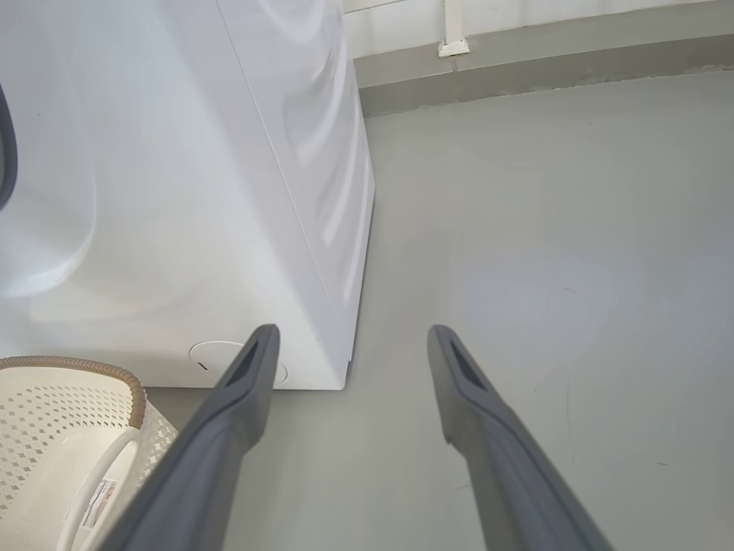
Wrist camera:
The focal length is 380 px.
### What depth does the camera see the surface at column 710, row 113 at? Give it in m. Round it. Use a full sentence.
The surface at column 710, row 113 is at a depth of 0.65 meters.

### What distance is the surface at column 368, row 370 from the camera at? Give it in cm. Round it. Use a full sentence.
From the lens, the surface at column 368, row 370 is about 45 centimeters away.

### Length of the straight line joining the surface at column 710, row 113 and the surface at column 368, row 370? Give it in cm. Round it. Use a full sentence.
The distance from the surface at column 710, row 113 to the surface at column 368, row 370 is 73 centimeters.

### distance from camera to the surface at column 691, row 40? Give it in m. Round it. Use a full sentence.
The camera sees the surface at column 691, row 40 at a depth of 0.72 meters.

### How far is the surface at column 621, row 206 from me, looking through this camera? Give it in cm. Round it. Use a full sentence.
The range from the camera to the surface at column 621, row 206 is 54 centimeters.

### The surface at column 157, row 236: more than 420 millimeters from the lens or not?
nope

